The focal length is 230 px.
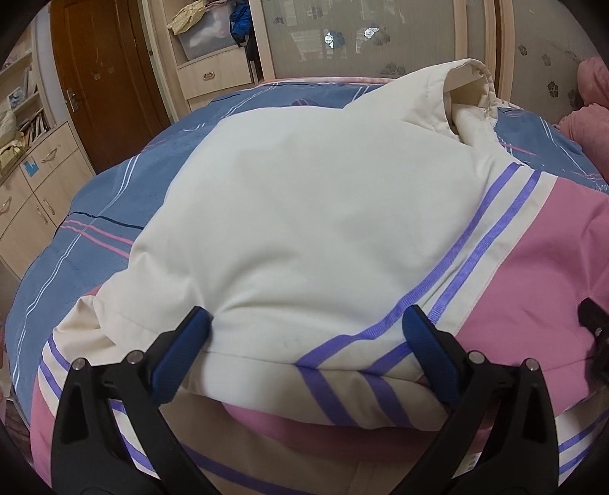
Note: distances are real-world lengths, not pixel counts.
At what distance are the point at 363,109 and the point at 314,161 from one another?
0.480 ft

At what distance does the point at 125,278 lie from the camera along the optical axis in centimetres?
10.8

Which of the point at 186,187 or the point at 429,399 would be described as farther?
the point at 186,187

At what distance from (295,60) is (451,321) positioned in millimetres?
1004

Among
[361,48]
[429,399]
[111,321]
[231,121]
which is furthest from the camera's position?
[361,48]

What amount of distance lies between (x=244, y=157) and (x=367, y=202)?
0.07 metres

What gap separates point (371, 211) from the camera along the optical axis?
0.371ft

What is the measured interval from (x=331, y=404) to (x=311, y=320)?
40 millimetres

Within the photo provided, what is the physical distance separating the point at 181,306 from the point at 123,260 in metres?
0.13

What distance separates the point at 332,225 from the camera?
0.369 feet

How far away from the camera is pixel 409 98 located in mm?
192

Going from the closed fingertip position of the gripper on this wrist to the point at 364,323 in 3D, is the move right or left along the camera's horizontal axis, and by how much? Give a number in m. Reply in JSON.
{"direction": "right", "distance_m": 0.028}

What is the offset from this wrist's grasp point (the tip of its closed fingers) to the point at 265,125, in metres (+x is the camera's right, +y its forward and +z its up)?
(-0.026, 0.016, 0.115)

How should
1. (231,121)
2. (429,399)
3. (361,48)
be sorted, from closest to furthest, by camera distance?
1. (429,399)
2. (231,121)
3. (361,48)

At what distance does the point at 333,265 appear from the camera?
0.11 metres

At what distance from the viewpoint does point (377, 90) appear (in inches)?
8.60

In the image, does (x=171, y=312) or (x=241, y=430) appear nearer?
(x=241, y=430)

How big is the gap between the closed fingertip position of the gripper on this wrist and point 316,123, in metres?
0.11

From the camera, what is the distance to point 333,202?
11.6cm

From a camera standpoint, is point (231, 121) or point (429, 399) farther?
point (231, 121)

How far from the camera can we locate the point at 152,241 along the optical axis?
11.5 centimetres

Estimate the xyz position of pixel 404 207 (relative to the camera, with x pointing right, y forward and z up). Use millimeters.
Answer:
(52, 114, 18)

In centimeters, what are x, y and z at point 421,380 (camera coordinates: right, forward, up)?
(5.1, 8.0, -6.1)

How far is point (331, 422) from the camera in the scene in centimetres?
7.4

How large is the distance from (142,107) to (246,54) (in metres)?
1.34

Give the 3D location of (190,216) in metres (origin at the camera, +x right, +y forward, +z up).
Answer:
(-0.063, 0.117, 0.014)

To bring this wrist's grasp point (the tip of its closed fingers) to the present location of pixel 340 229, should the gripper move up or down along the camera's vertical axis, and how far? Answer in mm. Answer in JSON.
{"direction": "up", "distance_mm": 41}
